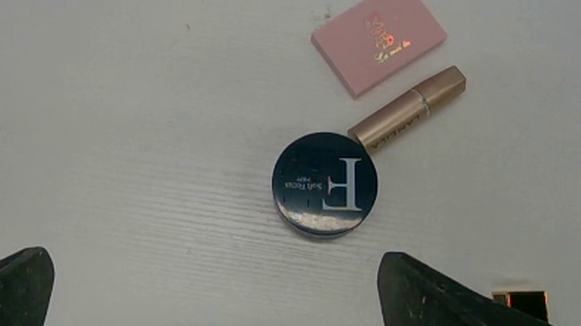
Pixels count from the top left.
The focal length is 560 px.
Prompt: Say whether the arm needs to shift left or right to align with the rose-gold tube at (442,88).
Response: My answer: right.

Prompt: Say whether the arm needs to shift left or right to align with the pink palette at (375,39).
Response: My answer: right.

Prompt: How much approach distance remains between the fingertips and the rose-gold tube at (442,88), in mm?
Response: Roughly 190 millimetres ahead of the tips.

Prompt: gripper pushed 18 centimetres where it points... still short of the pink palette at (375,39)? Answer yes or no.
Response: Yes.

